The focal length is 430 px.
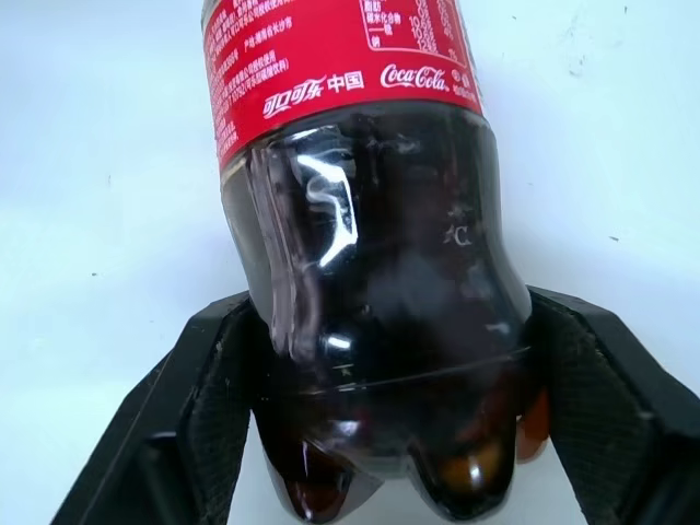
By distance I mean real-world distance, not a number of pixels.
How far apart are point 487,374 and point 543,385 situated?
1.8 cm

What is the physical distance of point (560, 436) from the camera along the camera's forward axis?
0.078 m

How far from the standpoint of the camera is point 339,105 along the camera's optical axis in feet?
0.233

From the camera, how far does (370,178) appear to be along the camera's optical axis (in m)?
0.070

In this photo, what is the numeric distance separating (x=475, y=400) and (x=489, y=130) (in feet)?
0.167

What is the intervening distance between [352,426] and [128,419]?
0.110 feet

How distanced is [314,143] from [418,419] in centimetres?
4.8

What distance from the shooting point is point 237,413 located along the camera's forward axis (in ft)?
0.255

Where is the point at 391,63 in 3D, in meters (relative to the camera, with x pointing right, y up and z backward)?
(0.008, 0.034, -0.074)

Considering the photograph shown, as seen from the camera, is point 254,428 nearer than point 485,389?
No

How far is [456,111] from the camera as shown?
0.077 metres

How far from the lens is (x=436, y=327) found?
0.227ft

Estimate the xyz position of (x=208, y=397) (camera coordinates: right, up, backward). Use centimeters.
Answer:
(-2.1, -2.1, -6.5)

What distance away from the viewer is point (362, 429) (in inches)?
2.73

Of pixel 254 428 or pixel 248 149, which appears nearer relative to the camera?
pixel 248 149

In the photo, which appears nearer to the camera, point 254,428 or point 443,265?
point 443,265

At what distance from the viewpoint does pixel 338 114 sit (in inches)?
2.79

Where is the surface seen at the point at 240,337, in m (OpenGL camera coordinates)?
(-0.019, -0.014, -0.078)

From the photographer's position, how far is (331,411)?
69 millimetres
